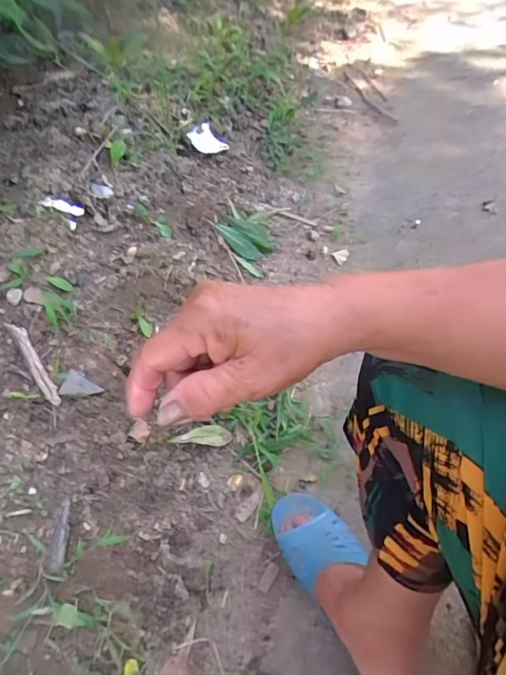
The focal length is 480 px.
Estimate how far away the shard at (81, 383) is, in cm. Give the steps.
Edge pixels: (58, 390), (104, 390)
Actual size ≈ 6.1 cm
Size in the image = 104 - 58 = 46 px
Depth = focal length · actual size / size in the image = 480 · 6.1 / 46 = 63.7 cm
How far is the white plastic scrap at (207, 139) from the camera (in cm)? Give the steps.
Edge pixels: (195, 126), (218, 153)
Actual size ≈ 7.6 cm
Size in the image = √((218 - 195)² + (153 - 126)²) = 35 px
Depth = focal length · actual size / size in the image = 480 · 7.6 / 35 = 104.2 cm
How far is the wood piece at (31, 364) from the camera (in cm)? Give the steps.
Edge pixels: (13, 324), (58, 406)
Actual size ≈ 12.3 cm
Size in the image = √((58 - 13)² + (406 - 324)²) = 94 px
Depth = focal length · actual size / size in the image = 480 · 12.3 / 94 = 62.8 cm
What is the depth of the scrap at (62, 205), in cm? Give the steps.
Edge pixels: (42, 201), (84, 214)
Actual size ≈ 7.3 cm
Size in the image = √((84 - 42)² + (214 - 201)²) = 44 px
Depth = focal length · actual size / size in the image = 480 · 7.3 / 44 = 79.6 cm
